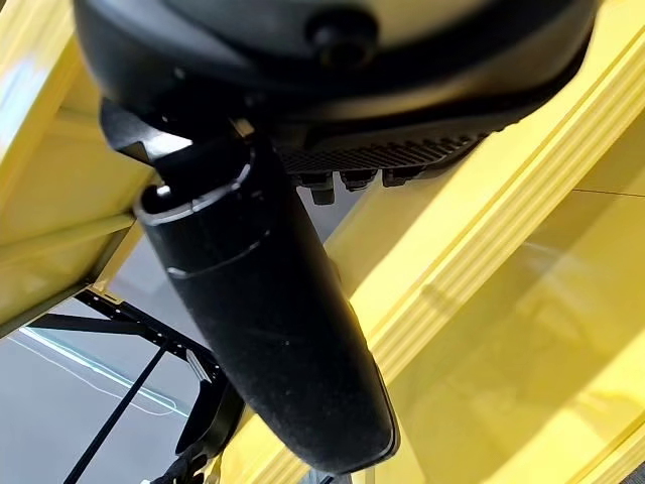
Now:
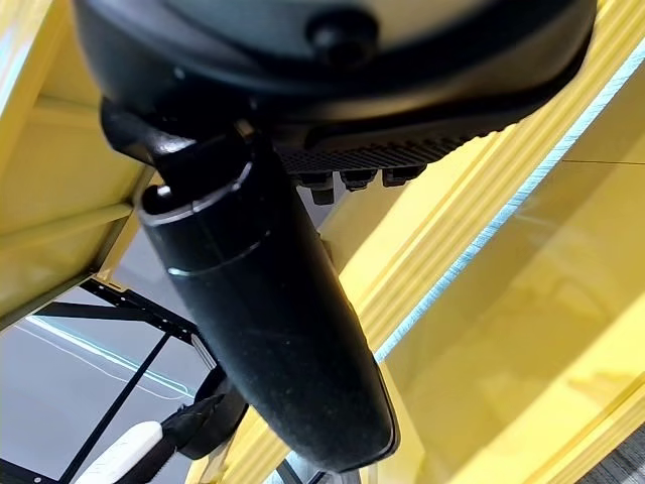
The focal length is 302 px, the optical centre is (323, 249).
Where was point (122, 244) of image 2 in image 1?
[121, 255]
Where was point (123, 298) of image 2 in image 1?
[118, 311]
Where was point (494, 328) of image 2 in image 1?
[496, 354]
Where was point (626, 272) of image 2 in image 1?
[629, 303]
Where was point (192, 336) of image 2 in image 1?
[188, 351]
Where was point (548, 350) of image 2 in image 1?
[552, 379]
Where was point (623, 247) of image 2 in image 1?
[626, 278]
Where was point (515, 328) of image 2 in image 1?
[518, 355]
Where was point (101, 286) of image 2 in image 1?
[96, 298]
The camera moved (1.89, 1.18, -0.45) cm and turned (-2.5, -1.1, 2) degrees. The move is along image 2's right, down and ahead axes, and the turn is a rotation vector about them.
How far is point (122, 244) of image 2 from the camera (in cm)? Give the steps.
Same point in image 1: (121, 255)
Lens distortion: small
Without the rotation = (121, 255) rotated by (2.5, 1.1, -2) degrees = (129, 249)
Shift in x = 129 - 122 = 7 px, too small to triangulate
Depth by eye ≈ 68.5 cm
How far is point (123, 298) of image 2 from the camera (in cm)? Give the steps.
Same point in image 1: (118, 311)
Lens distortion: small
Without the rotation = (118, 311) rotated by (2.5, 1.1, -2) degrees = (130, 304)
Shift in x = 130 - 123 = 7 px, too small to triangulate
Depth by eye ≈ 74.1 cm
